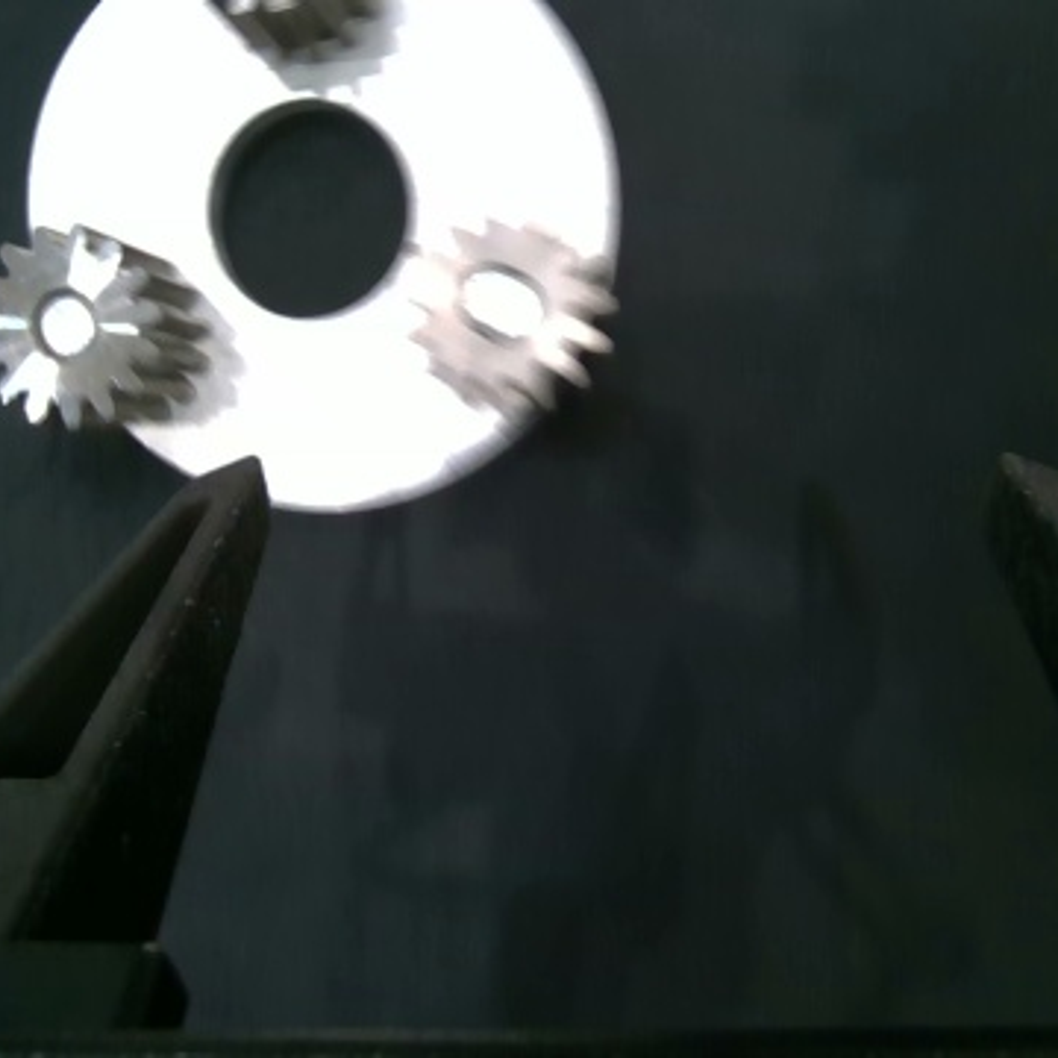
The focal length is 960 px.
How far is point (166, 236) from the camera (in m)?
0.23
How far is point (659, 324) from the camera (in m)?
0.23
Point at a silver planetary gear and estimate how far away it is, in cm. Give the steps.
Position in the image: (515, 295)
Edge pixels: (501, 406), (529, 226)
Span in pixels = sqrt((529 - 501)**2 + (406 - 226)**2) = 182 px
True span ~ 4.2 cm
Depth = focal length * true span / span in pixels = 960 * 4.2 / 182 = 22.2 cm
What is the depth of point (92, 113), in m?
0.22
